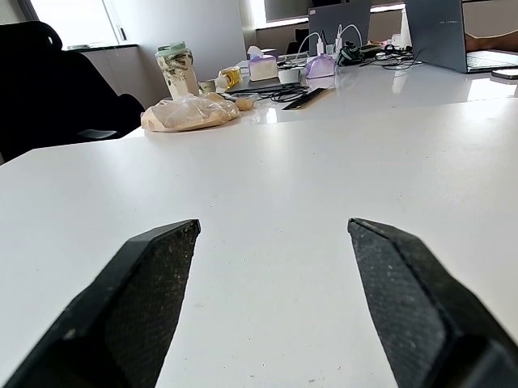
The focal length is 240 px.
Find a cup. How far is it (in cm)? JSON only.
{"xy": [176, 68], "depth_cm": 58.7}
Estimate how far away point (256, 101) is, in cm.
69.9
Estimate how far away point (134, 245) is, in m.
0.069
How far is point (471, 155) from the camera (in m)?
0.297
